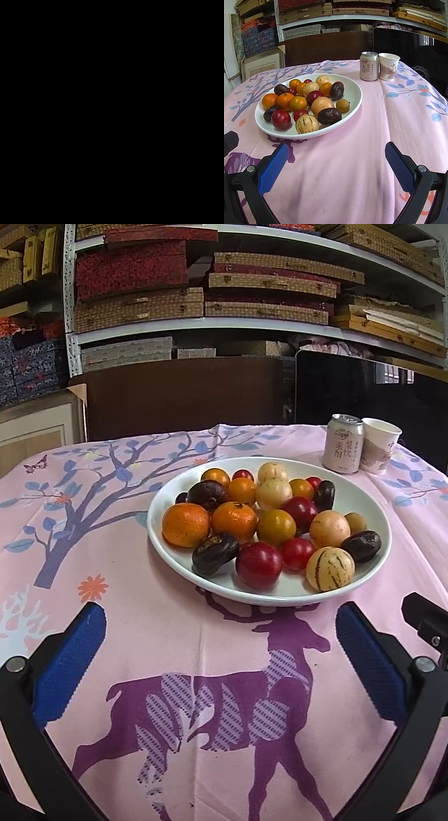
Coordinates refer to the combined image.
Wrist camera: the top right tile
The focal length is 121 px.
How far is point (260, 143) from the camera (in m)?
0.202
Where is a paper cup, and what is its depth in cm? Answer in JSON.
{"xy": [389, 66], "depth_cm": 33.8}
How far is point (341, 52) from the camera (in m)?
1.048
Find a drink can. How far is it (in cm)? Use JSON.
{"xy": [368, 65], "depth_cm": 35.3}
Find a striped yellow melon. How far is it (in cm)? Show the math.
Pixel: (306, 123)
Opposite edges: (295, 125), (318, 121)
Span in the image = sqrt((318 - 295)^2 + (125 - 121)^2) = 23 px
Physical span ≈ 3.8 cm
Distance = focal length * physical span / span in the image = 121 * 3.8 / 23 = 20.0 cm
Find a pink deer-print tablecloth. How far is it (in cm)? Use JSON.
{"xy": [376, 132], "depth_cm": 20.9}
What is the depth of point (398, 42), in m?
0.854
